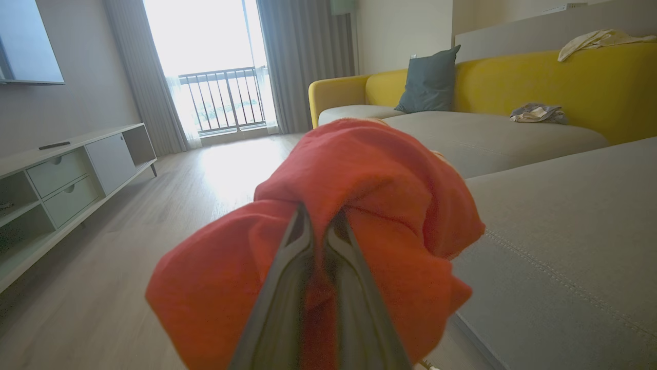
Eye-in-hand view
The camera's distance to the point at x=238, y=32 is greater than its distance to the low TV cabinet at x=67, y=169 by 6 feet.
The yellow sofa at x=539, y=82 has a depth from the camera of 4 feet.
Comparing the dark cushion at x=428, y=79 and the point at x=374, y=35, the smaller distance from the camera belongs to the dark cushion at x=428, y=79.
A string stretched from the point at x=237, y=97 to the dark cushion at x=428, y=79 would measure 8 feet.
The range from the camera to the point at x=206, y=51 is 10 feet.
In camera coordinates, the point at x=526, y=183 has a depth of 2 feet.
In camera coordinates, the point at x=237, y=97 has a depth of 11 feet.
